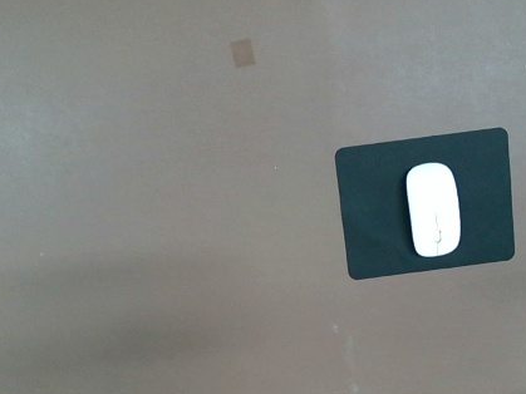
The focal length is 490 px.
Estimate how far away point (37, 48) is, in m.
0.556
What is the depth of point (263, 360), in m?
0.625
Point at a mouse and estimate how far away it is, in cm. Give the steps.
Location: (433, 200)
Opposite edges: (428, 164), (440, 255)
Size in the image = sqrt((440 - 428)^2 + (255 - 164)^2) = 92 px
Real size ≈ 11.1 cm
Depth = focal length * real size / size in the image = 490 * 11.1 / 92 = 59.1 cm
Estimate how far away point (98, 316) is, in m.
0.615
